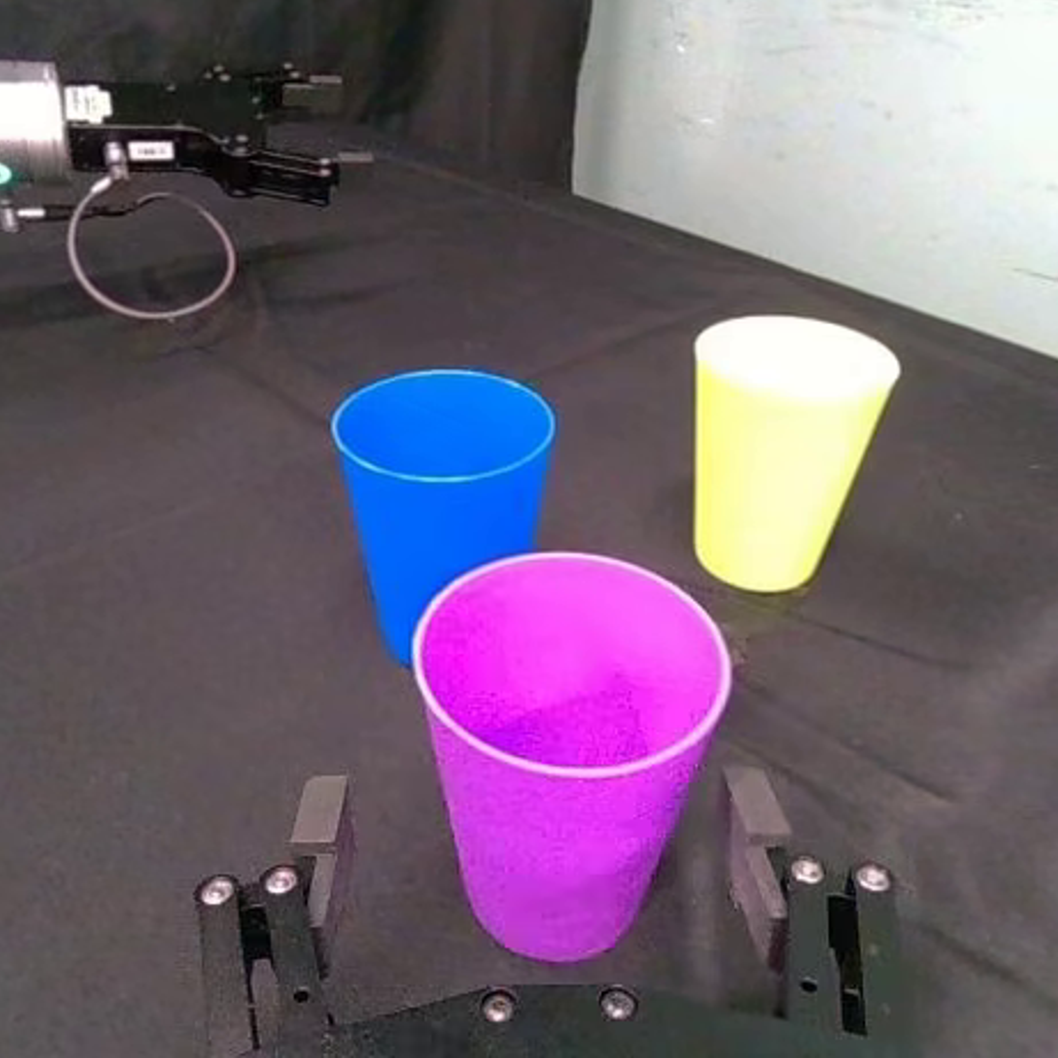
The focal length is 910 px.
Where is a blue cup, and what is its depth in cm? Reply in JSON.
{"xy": [441, 506], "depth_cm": 23.9}
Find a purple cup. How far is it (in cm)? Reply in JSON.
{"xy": [572, 749], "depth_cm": 23.9}
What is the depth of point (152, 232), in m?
0.64
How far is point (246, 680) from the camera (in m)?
0.29
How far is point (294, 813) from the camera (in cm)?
24.6
